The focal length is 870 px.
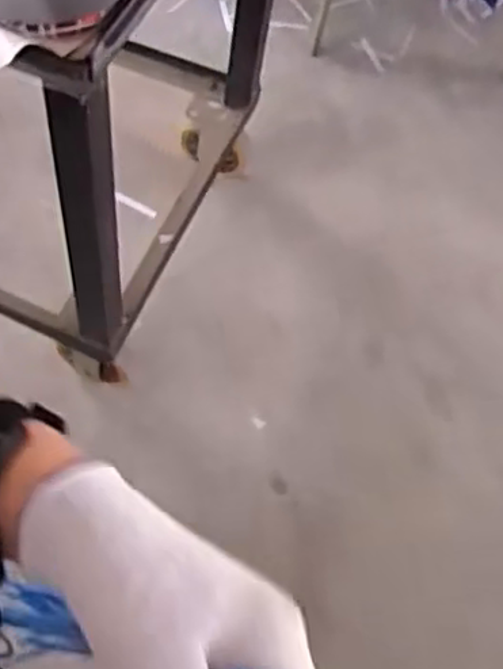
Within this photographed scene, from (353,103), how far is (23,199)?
0.763 m

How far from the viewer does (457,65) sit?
202.6cm

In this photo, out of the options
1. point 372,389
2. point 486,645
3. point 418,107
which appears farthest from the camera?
point 418,107

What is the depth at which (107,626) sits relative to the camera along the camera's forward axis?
309 mm

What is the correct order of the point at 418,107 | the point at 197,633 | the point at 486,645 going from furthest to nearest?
the point at 418,107, the point at 486,645, the point at 197,633

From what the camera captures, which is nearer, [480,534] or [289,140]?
[480,534]

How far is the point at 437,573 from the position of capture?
1443mm

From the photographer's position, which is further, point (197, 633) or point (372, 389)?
point (372, 389)

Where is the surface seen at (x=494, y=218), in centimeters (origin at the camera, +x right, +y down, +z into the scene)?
(49.6, -24.5, 183.9)

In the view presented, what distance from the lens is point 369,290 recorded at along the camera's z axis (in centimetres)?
163.5

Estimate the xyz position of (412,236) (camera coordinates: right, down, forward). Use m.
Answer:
(0.312, -0.197, 1.730)

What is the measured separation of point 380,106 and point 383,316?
23.22 inches

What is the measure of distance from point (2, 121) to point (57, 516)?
62.22 inches

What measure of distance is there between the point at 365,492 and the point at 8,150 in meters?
0.977

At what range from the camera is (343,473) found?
151.8 cm

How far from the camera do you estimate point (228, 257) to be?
1670 mm

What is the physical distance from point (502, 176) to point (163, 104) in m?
0.765

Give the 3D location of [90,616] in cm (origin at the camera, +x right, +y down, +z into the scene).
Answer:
(-5.6, 9.5, 31.1)

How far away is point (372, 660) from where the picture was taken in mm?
1389

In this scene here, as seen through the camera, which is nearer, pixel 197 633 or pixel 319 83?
pixel 197 633

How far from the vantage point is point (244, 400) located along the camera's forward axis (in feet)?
5.084

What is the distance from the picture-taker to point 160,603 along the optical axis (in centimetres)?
30.8

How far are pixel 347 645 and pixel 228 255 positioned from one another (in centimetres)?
68.6
